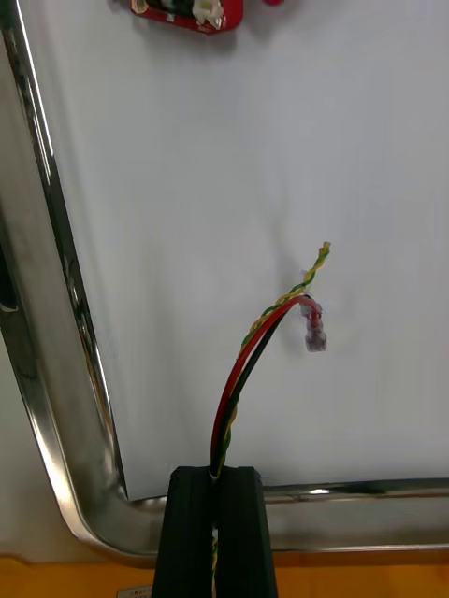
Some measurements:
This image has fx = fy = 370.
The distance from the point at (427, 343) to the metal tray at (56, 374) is 16 cm.
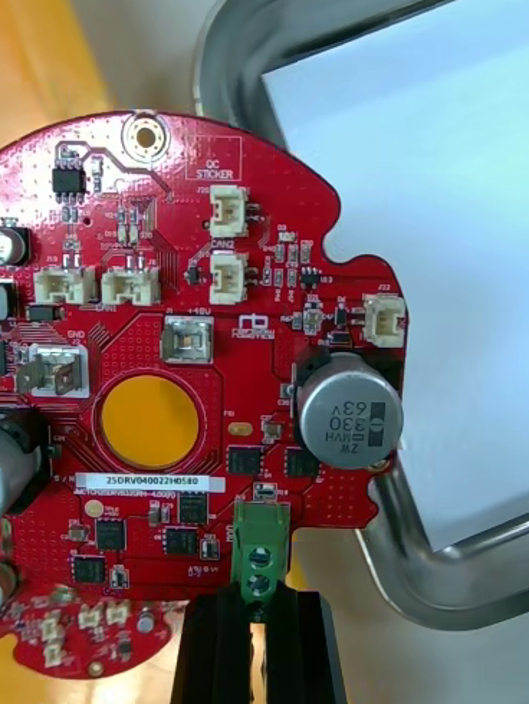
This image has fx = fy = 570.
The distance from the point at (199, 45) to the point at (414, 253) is 11 cm.
